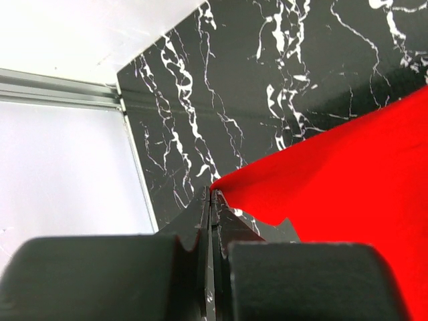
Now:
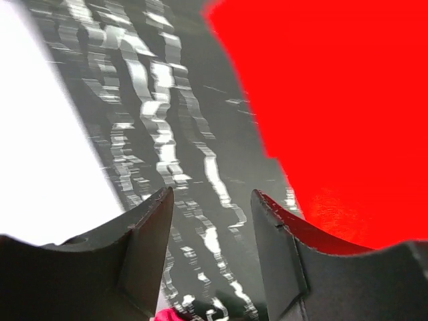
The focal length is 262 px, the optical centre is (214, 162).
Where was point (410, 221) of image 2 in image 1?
out of view
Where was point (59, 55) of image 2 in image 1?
[153, 166]
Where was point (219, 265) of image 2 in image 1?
out of view
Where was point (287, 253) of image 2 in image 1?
on the gripper
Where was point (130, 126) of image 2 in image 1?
hidden
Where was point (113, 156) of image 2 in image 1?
hidden
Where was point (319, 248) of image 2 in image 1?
on the gripper
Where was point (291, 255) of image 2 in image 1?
on the gripper
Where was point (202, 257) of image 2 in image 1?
out of view
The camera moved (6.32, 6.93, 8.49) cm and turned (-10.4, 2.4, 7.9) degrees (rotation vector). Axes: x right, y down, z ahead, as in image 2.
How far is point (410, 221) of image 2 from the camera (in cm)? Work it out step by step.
In image 1: out of view, so can't triangulate
Depth by eye ≈ 16.4 cm
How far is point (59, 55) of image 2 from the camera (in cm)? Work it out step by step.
In image 1: (153, 166)
Lens distortion: small
Corrected for the turn = (153, 166) rotated by (10.4, -2.4, -7.9) degrees = (138, 127)
Disparity in x = 138 - 59 = 79 px
Pixels from centre = 138 - 214 = -76 px
Depth = (focal length * move right - pixels from centre * move ahead) / disparity = (262 * 6.32 - (-76) * 8.49) / 79 = (1655.84 - (-645.24)) / 79 = 2301.08 / 79 = 29.1 cm
